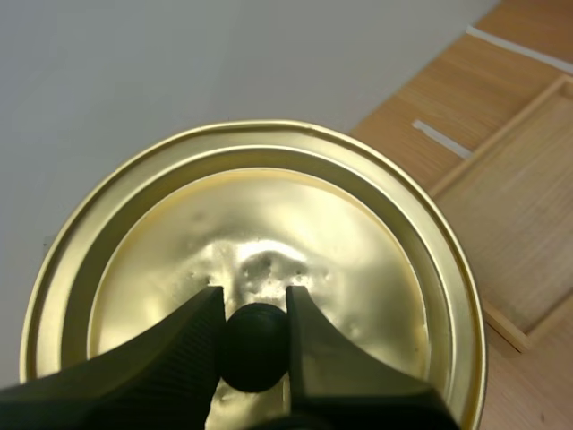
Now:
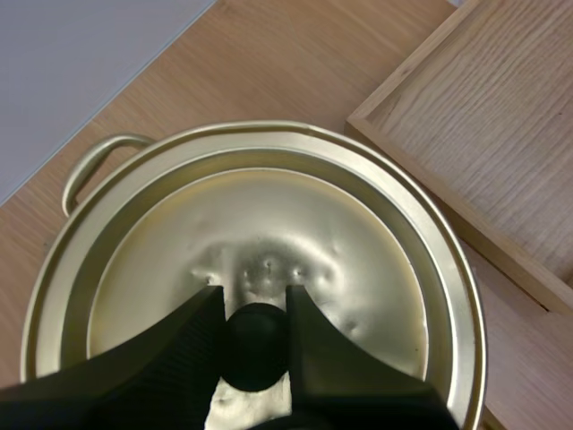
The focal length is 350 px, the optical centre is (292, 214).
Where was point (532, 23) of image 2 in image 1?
[510, 172]
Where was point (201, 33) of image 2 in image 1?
hidden
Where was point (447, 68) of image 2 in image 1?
[455, 197]
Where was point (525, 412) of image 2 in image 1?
[503, 419]
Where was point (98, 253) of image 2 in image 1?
moved
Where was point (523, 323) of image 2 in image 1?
[502, 359]
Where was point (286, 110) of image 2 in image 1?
hidden
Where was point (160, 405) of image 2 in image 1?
on the gripper
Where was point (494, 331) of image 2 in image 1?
hidden
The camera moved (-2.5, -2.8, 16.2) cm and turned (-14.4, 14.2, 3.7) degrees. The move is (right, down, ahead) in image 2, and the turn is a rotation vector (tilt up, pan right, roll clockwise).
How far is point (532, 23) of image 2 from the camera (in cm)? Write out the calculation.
Same point in image 1: (510, 172)
Lens distortion: small
With the camera's turn undone = (510, 172) rotated by (14.4, -14.2, -3.7) degrees = (408, 77)
Shift in x = 408 - 532 = -124 px
Pixels from centre = 408 - 292 = 116 px
Depth = (focal length * move right - pixels from centre * move ahead) / shift = (350 * (-2.5) - 116 * 16.2) / (-124) = (-875 - 1879.2) / (-124) = -2754.2 / (-124) = 22.2 cm
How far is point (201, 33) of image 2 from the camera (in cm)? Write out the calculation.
Same point in image 1: hidden, so can't triangulate
Estimated depth: about 25.8 cm
